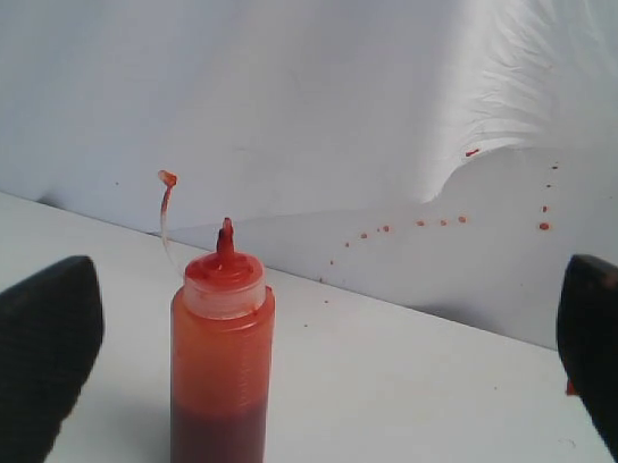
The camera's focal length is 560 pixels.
How far left/right must the TCP travel to sit in line with the bottle at (x=222, y=362)?
Options: right by 6.3cm | left by 6.3cm
left by 6.3cm

In the direction the gripper is pointing, how far off is the bottle at (x=222, y=362)?
Options: 19.7cm | 13.3cm | 9.0cm | 29.1cm
19.7cm

